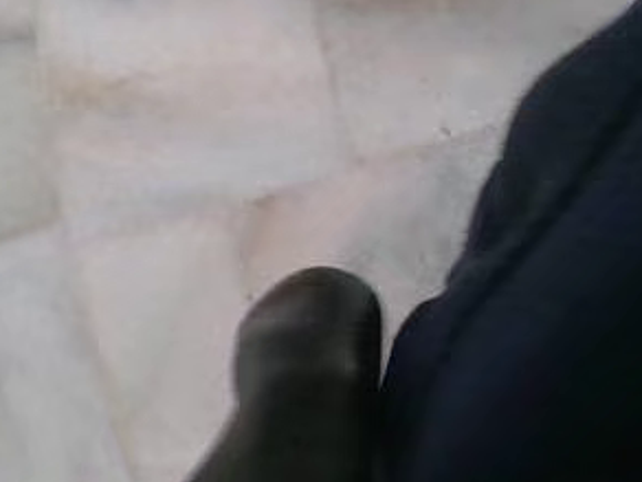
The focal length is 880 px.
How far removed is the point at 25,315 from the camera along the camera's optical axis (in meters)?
0.80

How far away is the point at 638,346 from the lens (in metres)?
0.07

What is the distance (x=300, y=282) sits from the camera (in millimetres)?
119

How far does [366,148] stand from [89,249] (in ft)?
0.86

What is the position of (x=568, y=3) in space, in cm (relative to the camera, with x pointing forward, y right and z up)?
(76.6, 21.5, 20.4)

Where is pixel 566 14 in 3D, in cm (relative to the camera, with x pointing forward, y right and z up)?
(76.4, 21.3, 19.4)

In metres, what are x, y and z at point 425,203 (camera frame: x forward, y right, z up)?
(0.744, 0.089, 0.030)

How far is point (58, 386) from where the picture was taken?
30.55 inches

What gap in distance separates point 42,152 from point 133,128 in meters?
0.09

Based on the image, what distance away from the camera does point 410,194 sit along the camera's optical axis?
29.52 inches

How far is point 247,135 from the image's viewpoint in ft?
2.62

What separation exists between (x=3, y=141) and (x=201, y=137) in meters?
0.20

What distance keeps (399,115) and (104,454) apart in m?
0.38

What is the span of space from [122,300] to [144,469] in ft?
0.48

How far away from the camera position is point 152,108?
0.83 meters

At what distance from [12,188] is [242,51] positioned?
0.811 feet

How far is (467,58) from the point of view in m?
0.77

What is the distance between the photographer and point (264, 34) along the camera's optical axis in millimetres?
823
